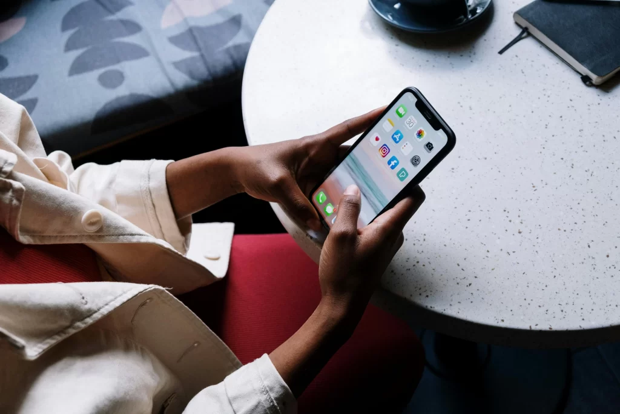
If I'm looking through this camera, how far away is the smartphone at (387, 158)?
Around 64.6 centimeters

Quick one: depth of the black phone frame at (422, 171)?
Around 61.7 centimeters

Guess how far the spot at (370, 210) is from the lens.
Around 65.6 centimeters

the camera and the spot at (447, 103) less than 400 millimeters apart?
No

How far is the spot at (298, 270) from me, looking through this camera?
Around 78.3 centimeters

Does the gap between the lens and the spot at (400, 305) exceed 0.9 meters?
No

